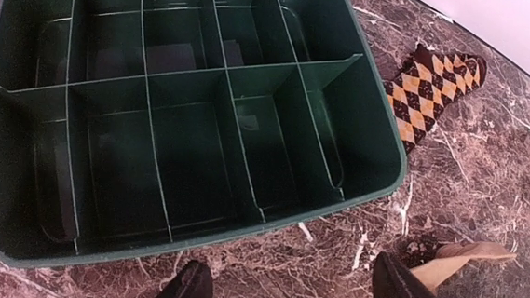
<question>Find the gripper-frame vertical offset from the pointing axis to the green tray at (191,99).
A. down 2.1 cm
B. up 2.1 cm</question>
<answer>A</answer>
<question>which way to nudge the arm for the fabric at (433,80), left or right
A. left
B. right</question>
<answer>B</answer>
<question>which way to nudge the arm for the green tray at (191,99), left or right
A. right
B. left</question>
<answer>B</answer>
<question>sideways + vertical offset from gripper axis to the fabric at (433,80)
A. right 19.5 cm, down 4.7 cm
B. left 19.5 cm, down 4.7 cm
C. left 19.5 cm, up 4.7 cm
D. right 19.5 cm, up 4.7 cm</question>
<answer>A</answer>
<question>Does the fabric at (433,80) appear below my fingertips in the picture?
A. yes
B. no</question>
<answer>B</answer>
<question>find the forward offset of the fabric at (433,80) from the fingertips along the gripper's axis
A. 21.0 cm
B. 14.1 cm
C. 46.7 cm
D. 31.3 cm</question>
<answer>D</answer>
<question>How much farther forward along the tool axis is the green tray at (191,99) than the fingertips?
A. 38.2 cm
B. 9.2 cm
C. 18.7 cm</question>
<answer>C</answer>
